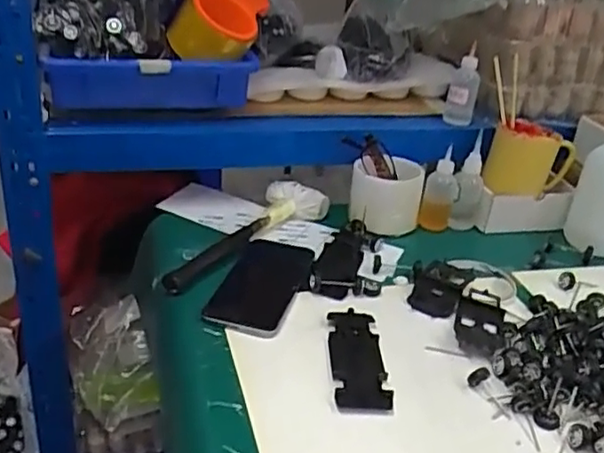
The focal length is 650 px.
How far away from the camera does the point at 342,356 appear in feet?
1.880

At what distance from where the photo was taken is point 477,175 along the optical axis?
817 mm

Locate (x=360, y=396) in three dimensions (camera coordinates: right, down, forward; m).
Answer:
(0.048, 0.140, 0.532)

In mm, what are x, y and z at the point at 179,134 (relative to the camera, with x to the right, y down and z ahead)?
(-145, -110, 770)

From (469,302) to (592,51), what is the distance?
45.0 centimetres

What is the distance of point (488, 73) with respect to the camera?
0.888m

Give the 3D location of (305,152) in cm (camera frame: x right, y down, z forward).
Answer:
(0.5, -9.6, 84.0)

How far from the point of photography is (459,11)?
0.854 m

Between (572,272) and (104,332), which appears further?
(104,332)

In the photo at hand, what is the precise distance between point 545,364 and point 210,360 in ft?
0.994

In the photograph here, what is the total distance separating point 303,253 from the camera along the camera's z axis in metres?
0.724

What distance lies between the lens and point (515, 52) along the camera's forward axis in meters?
0.844

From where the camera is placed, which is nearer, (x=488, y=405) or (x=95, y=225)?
(x=488, y=405)

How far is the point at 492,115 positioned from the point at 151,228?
1.629 feet

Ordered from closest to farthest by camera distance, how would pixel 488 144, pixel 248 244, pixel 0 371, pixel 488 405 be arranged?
pixel 488 405 < pixel 248 244 < pixel 488 144 < pixel 0 371

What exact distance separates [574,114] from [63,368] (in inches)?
31.90

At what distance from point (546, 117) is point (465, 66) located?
16.0 cm

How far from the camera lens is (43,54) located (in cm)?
70.5

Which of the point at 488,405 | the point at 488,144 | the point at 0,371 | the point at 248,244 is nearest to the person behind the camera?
the point at 488,405

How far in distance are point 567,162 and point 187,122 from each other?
19.36 inches

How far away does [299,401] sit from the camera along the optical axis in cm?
53.0

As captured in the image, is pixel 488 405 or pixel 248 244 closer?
pixel 488 405

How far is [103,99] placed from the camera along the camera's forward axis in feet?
2.425
